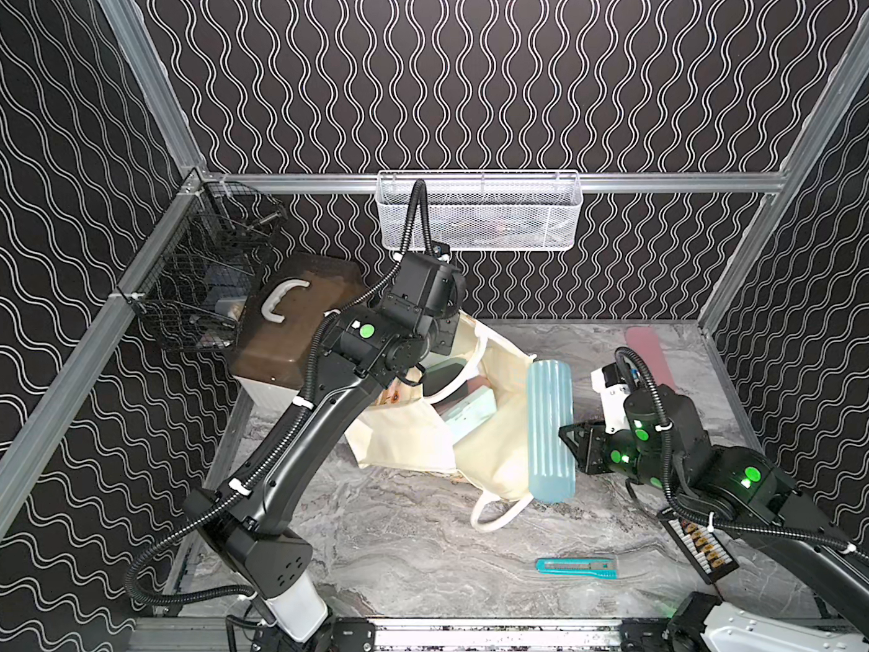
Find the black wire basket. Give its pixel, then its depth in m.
(224, 231), 1.004 m
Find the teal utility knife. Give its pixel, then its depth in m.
(597, 567), 0.834 m
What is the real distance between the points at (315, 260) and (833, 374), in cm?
110.8
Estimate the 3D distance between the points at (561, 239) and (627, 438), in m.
0.487
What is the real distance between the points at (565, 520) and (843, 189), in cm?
78.2
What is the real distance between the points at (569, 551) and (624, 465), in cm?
36.7
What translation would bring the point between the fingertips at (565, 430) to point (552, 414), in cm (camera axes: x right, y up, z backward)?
-1.8, 2.2, -1.1
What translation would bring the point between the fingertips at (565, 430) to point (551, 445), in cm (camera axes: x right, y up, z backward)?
-2.1, -2.4, -0.8
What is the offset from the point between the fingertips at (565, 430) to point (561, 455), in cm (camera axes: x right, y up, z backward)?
-0.8, -3.7, 0.3
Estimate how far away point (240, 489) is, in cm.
43.0
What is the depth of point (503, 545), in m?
0.867
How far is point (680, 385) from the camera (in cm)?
110.1
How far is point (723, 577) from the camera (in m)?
0.822
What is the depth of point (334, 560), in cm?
85.1
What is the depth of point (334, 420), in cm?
45.8
